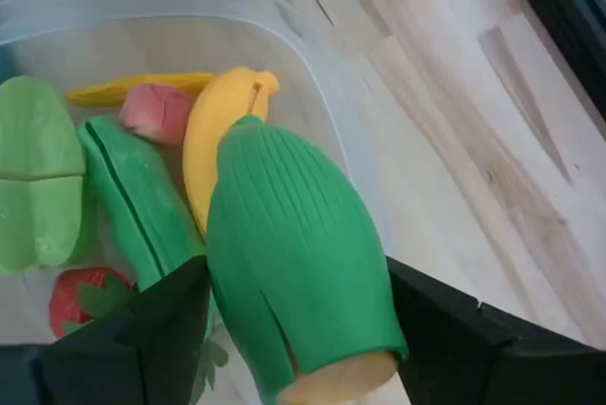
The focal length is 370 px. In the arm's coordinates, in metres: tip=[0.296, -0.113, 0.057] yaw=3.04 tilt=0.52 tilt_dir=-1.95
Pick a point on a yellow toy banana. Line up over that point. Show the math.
Yellow toy banana: pixel (233, 96)
Spot straight below the gripper: (291, 268)
Offset right in the image ≈ -0.014 m
Offset up in the image ≈ 0.071 m
Image right, in the arm's axes = (cos(yaw), sin(yaw)) = (cos(3.04), sin(3.04)) = (-0.995, 0.101)
Image up, in the arm's axes = (-sin(yaw), cos(yaw)) = (-0.101, -0.995)
Move = offset right * image right + offset up * image up = -0.014 * (-0.995, 0.101) + 0.071 * (-0.101, -0.995) = (0.007, -0.072) m
Target = tip + move = (0.296, -0.113) + (0.007, -0.072) = (0.303, -0.185) m
Distance to move = sqrt(0.007^2 + (-0.072)^2) = 0.072 m
Already lined up (within 0.02 m)? 0.072 >= 0.02, so no
